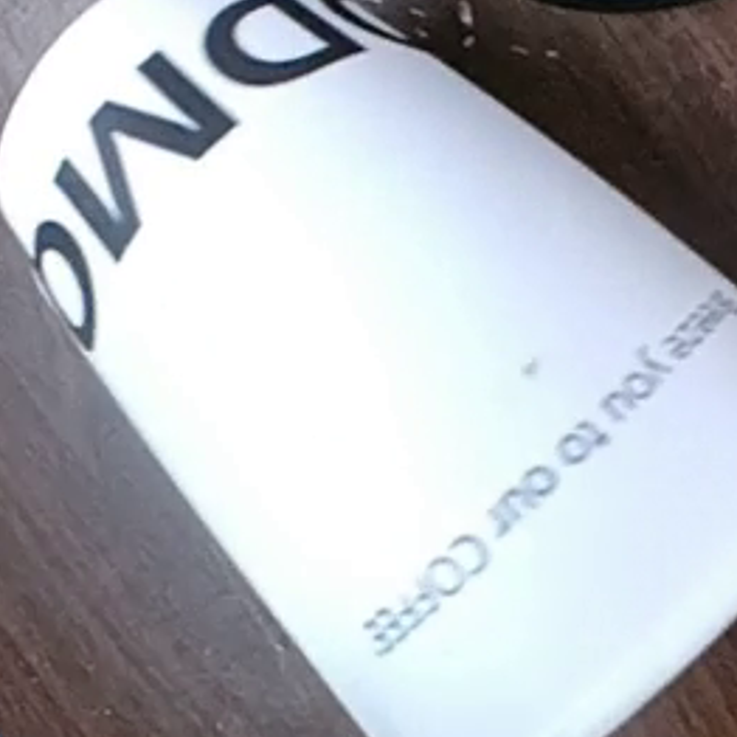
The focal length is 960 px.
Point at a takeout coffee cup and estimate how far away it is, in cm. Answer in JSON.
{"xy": [414, 369], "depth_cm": 9.8}
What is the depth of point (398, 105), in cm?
10.7
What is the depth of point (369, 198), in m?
0.10
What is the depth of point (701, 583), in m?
0.09
